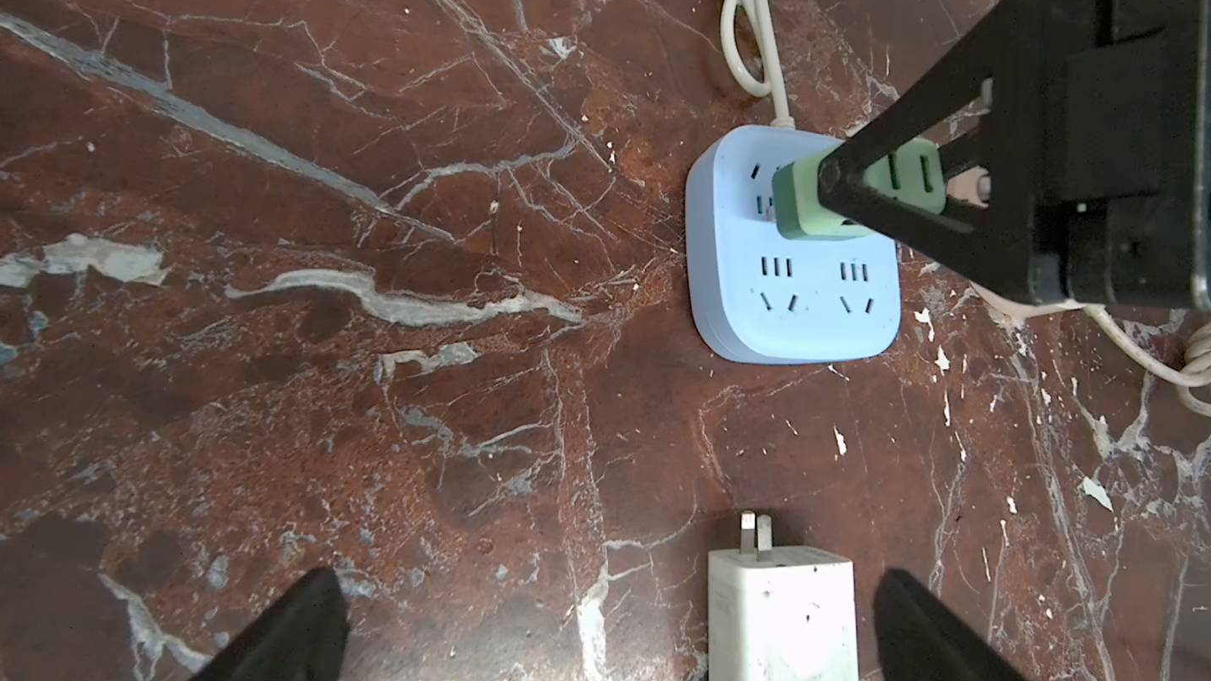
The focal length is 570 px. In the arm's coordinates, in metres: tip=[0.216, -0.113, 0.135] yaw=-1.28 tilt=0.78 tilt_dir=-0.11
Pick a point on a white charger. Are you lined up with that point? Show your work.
White charger: pixel (784, 668)
Going straight down, the gripper lands at: (485, 512)
Gap right in the image ≈ 0.106 m
Gap up in the image ≈ -0.053 m
Image right, in the arm's axes = (cos(yaw), sin(yaw)) = (cos(-1.28), sin(-1.28)) = (0.287, -0.958)
Image up, in the arm's axes = (-sin(yaw), cos(yaw)) = (0.958, 0.287)
Move = gap right · image right + gap up · image up = 0.106 · (0.287, -0.958) + (-0.053) · (0.958, 0.287) = (-0.020, -0.117) m
New position = tip + move = (0.216, -0.113) + (-0.020, -0.117) = (0.196, -0.230) m
Distance to move = √((-0.020)² + (-0.117)²) = 0.119 m
Lined up (within 0.02 m)? 0.119 ≥ 0.02, so no
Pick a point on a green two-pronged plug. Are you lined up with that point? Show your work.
Green two-pronged plug: pixel (908, 175)
Going straight down, the gripper lands at: (485, 512)
Gap right in the image ≈ 0.120 m
Gap up in the image ≈ 0.105 m
Image right, in the arm's axes = (cos(yaw), sin(yaw)) = (cos(-1.28), sin(-1.28)) = (0.287, -0.958)
Image up, in the arm's axes = (-sin(yaw), cos(yaw)) = (0.958, 0.287)
Move = gap right · image right + gap up · image up = 0.120 · (0.287, -0.958) + 0.105 · (0.958, 0.287) = (0.135, -0.085) m
New position = tip + move = (0.216, -0.113) + (0.135, -0.085) = (0.351, -0.198) m
Distance to move = √(0.135² + (-0.085)²) = 0.160 m
Lined up (within 0.02 m)? 0.160 ≥ 0.02, so no
